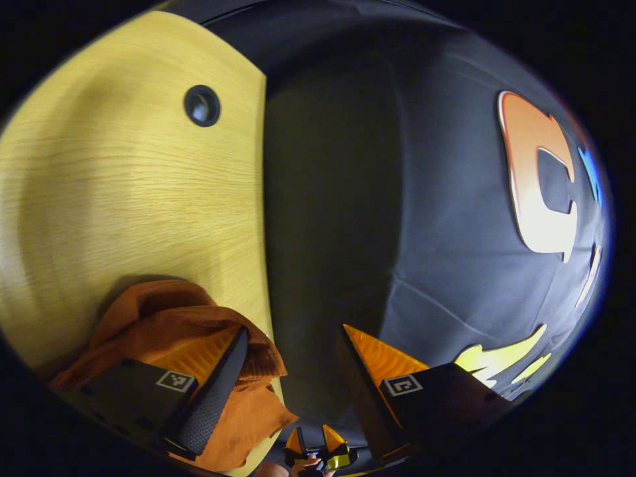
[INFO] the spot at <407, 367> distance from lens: 3.1 inches
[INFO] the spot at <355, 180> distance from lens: 8.3 inches
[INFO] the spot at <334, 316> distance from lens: 10.5 inches
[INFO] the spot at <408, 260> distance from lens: 8.5 inches
